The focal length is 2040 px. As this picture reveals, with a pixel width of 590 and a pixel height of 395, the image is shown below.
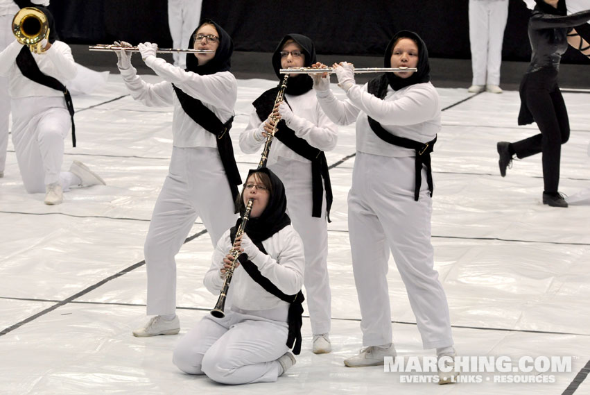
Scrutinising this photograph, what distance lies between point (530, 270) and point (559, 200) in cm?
320

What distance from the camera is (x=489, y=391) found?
8.45m

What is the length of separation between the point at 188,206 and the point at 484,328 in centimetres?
163

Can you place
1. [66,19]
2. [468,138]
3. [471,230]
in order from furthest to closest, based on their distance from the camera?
[66,19]
[468,138]
[471,230]

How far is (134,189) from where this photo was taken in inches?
630

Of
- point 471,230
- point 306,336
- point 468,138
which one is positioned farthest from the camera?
point 468,138

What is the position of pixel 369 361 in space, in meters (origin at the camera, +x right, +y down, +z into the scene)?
(0.33, 0.73, 9.12)

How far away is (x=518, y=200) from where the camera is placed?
51.1ft

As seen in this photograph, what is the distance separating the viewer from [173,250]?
32.5ft

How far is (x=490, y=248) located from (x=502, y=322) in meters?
2.63

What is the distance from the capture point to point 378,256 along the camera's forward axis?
29.7ft

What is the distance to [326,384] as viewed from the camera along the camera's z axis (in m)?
8.59

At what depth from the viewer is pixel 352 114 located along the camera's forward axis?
941 cm

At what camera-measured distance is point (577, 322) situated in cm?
1033

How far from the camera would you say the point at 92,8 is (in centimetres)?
2997

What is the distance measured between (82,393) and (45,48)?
21.3ft

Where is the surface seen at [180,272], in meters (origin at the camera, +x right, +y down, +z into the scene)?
(-0.67, 0.44, 11.95)

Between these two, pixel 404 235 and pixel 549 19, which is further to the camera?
pixel 549 19

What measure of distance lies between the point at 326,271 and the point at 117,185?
6861 mm

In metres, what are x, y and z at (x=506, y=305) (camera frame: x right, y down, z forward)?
(1.13, 0.58, 10.89)

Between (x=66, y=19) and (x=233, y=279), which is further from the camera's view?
(x=66, y=19)

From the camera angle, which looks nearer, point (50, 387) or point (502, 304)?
point (50, 387)

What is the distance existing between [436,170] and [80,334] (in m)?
7.83
